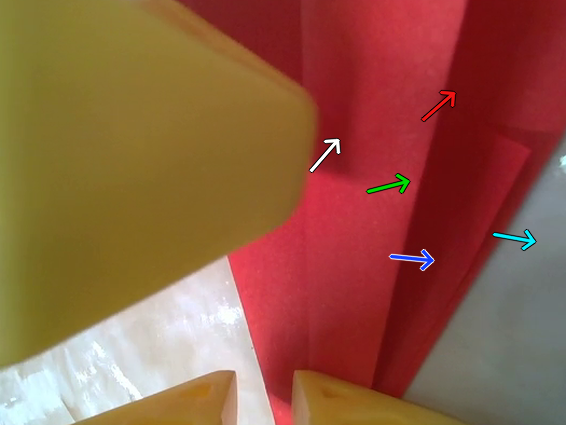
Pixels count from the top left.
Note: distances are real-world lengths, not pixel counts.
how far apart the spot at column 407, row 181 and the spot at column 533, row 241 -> 2.1 cm
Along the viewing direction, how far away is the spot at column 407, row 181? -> Roughly 7.4 cm from the viewpoint.
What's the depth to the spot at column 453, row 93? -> Estimated at 6.7 cm.
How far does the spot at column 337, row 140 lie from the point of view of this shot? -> I'd estimate 8.1 cm.
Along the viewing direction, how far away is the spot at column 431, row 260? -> The depth is 7.2 cm.
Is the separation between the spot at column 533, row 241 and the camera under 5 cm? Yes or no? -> no
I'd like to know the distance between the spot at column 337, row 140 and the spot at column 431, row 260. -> I'd say 2.8 cm.
